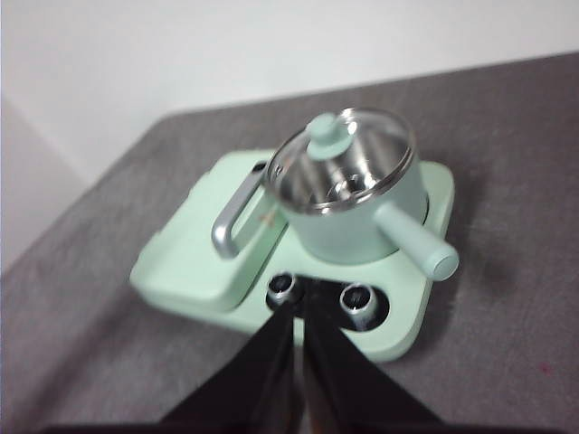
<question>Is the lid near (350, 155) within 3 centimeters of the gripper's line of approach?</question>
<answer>No</answer>
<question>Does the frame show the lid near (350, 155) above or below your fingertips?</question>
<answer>Above</answer>
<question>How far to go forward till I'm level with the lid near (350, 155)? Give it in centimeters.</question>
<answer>Roughly 31.8 centimeters</answer>
